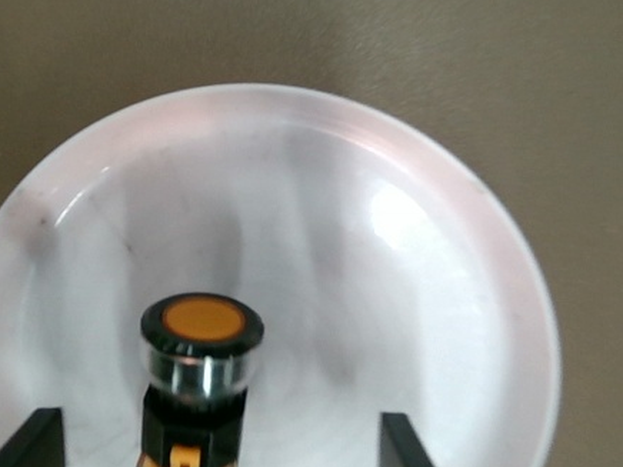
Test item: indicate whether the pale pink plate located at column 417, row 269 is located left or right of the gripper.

Right.

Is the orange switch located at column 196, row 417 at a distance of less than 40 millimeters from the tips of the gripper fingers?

Yes.

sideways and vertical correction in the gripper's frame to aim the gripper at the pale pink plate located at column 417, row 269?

57 millimeters to the right, 46 millimeters up.

